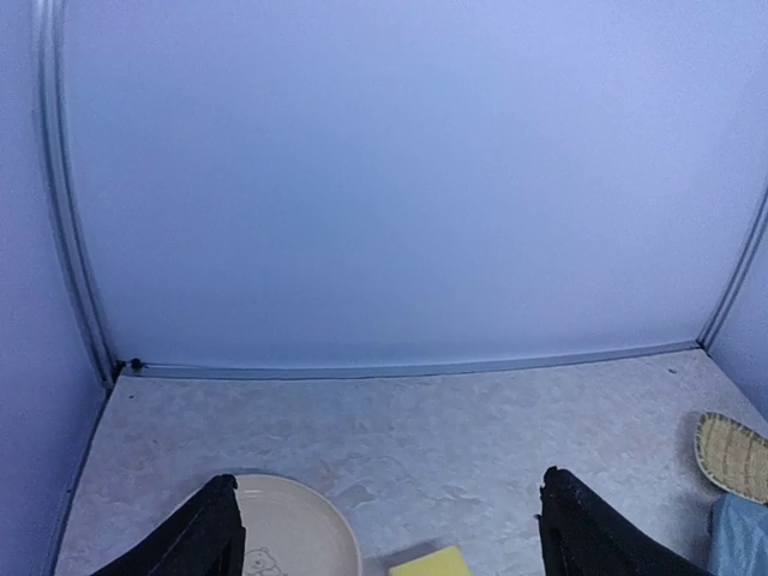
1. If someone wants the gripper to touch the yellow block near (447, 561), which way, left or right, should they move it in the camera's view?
Right
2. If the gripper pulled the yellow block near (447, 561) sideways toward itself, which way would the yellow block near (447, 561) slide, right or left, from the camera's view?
Left
